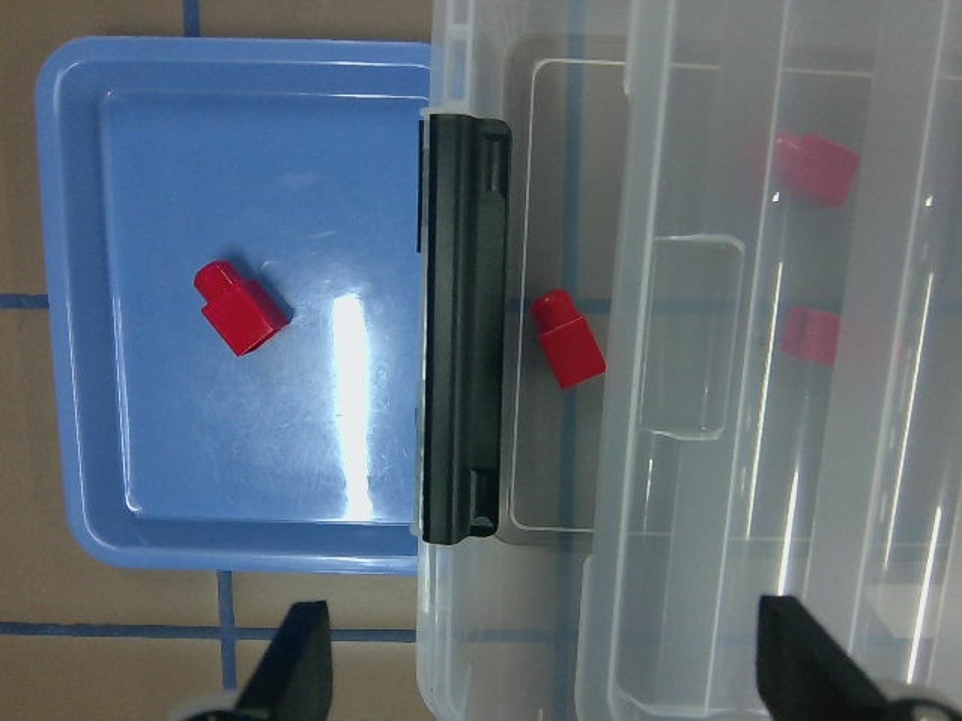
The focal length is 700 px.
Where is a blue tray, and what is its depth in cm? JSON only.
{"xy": [259, 153], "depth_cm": 44.1}
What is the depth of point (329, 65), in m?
0.41
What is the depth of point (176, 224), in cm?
44.9
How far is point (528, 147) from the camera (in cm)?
43.8
